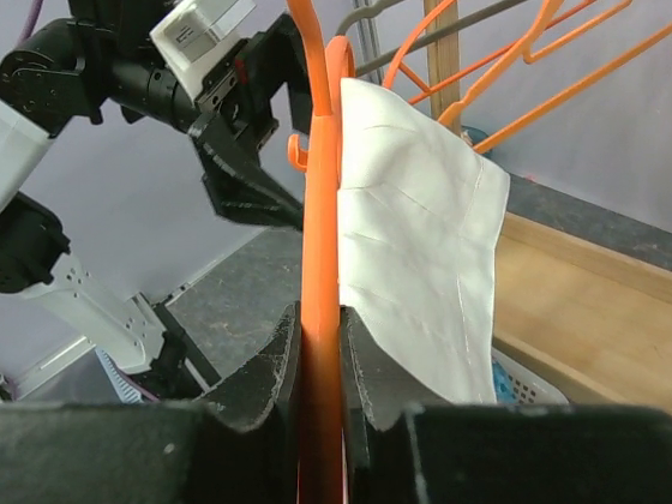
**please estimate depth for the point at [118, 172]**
Approximately 33.6 inches.

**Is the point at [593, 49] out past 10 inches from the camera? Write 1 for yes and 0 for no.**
1

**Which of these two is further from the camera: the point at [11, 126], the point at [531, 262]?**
The point at [531, 262].

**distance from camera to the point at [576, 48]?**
Approximately 29.3 inches.

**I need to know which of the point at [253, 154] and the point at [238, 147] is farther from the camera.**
The point at [253, 154].

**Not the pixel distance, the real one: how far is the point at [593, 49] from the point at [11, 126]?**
Approximately 30.7 inches.

